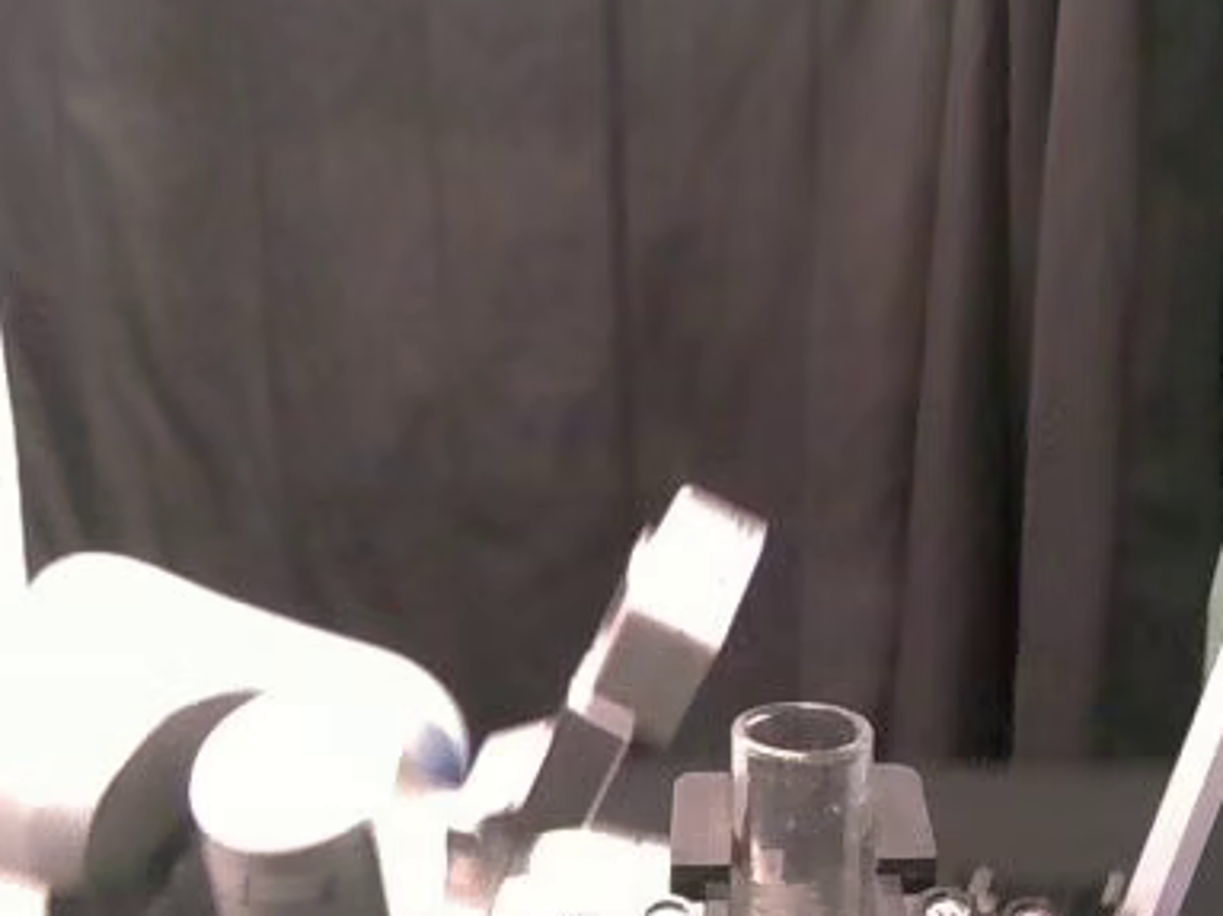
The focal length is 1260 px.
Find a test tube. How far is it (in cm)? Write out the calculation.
Pixel: (777, 892)
Edge pixels: (732, 884), (866, 884)
Apparent size = 866 − 732 = 134 px
Actual size ≈ 1.6 cm
Depth = focal length × actual size / apparent size = 1260 × 1.6 / 134 = 15.0 cm
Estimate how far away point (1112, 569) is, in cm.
85.1
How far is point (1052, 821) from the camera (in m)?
0.673
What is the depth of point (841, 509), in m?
1.149
